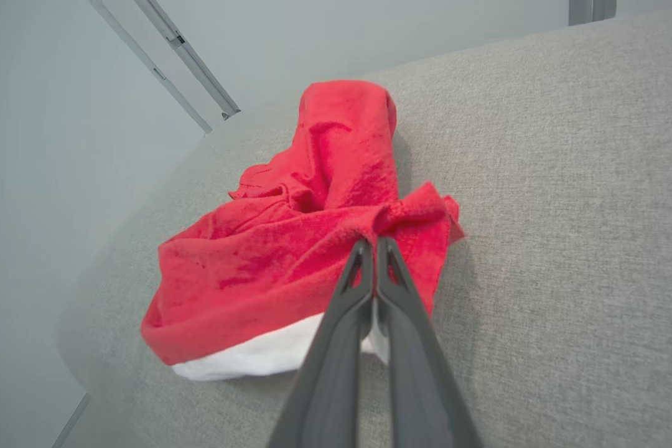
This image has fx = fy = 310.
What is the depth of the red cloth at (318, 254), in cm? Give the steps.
Real size ≈ 15.8 cm
Endpoints: (202, 379), (396, 171)
Size in the image = √((396 - 202)² + (379 - 171)²) = 284 px
Distance from the camera = focal length · real size / size in the image = 310 · 15.8 / 284 = 17.2 cm
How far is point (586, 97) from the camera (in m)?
0.210
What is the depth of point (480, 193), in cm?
19.5
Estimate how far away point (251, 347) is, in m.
0.148
